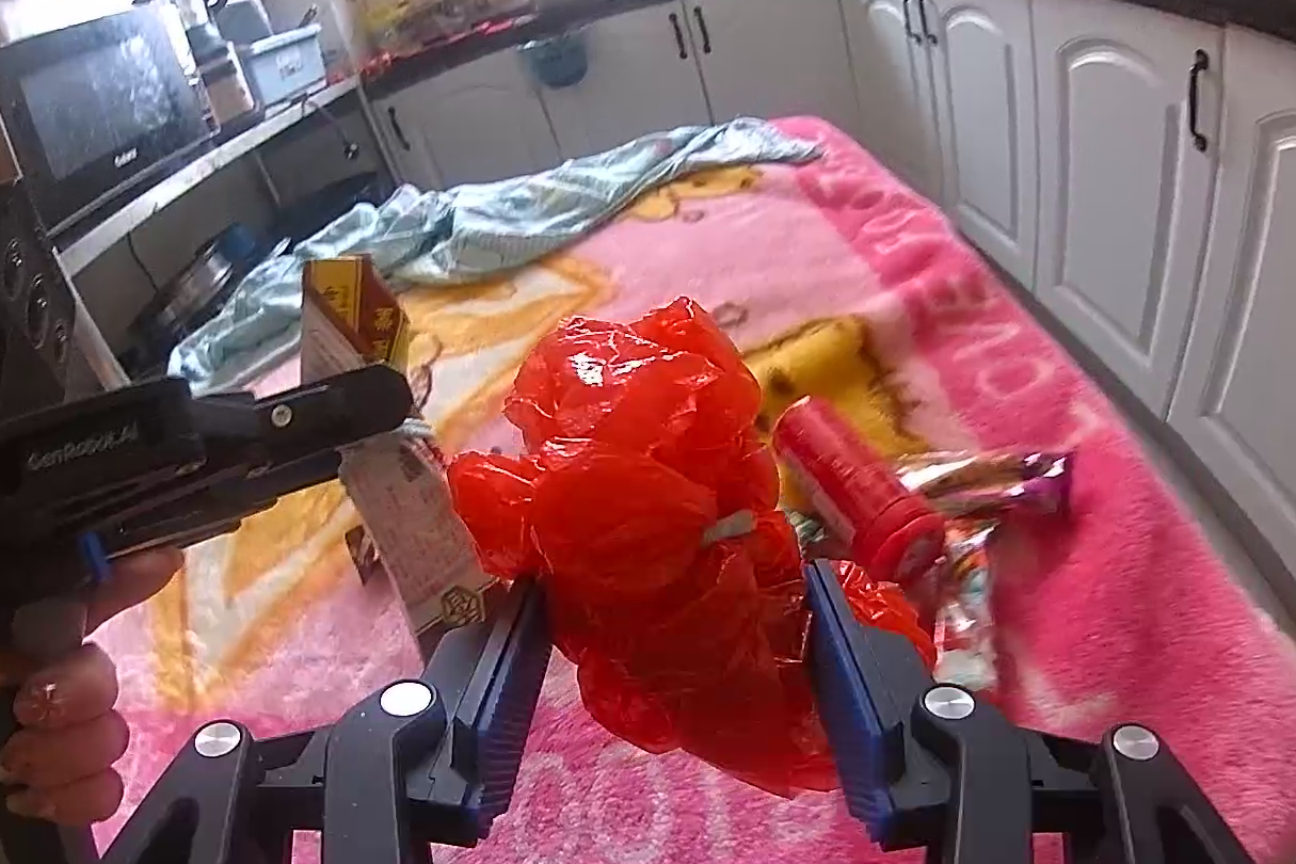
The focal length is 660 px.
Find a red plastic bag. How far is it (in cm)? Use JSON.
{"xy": [643, 485], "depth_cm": 9.6}
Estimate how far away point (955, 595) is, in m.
0.207
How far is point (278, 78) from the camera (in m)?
1.100
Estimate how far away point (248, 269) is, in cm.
98.7
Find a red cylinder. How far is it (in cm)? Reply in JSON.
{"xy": [886, 524], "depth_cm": 22.5}
